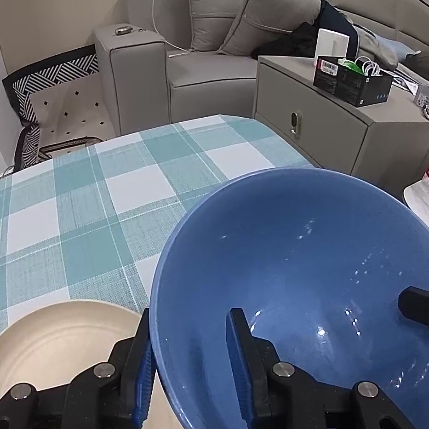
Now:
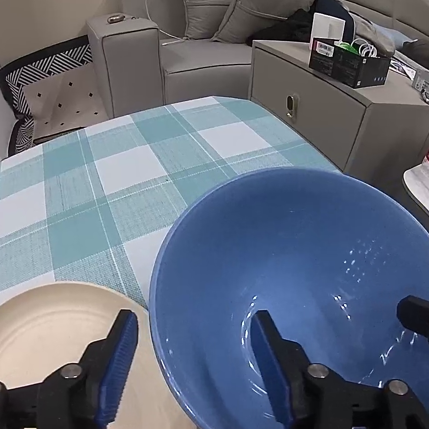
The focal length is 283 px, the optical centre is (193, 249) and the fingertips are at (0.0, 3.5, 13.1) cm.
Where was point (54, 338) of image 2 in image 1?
[72, 352]
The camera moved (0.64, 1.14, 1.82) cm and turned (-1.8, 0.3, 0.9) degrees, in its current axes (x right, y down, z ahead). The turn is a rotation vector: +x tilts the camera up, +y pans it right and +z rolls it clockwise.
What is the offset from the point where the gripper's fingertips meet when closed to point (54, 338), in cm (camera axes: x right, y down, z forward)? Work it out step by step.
Same point in image 1: (72, 352)
Lens distortion: too large to triangulate
Depth ≈ 20.2 cm
Right of the camera ≈ -11.3 cm
Down from the camera ≈ 7.3 cm
Offset = (right, down, depth) - fingertips = (-11.3, 7.3, 20.2) - (0.0, 3.5, 13.1) = (-11.3, 3.8, 7.1) cm
Between the fingers? no
